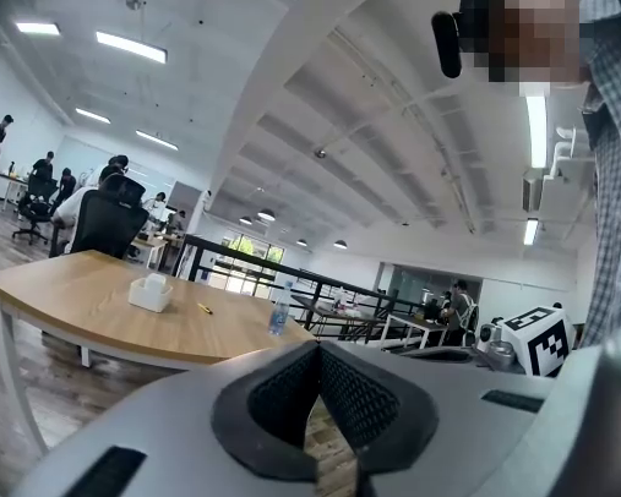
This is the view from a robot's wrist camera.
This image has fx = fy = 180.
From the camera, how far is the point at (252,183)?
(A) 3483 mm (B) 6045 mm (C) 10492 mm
B
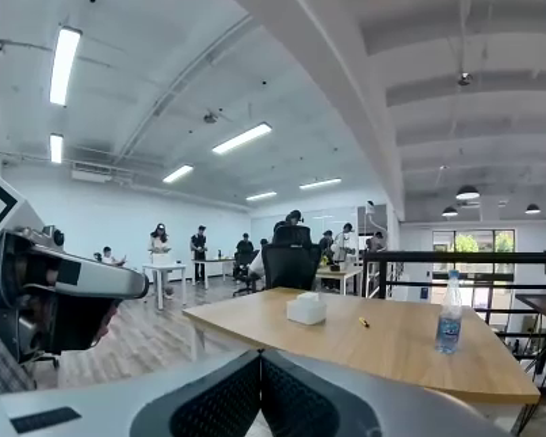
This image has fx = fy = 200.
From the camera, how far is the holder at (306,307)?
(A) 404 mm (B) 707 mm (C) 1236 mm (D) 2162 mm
B
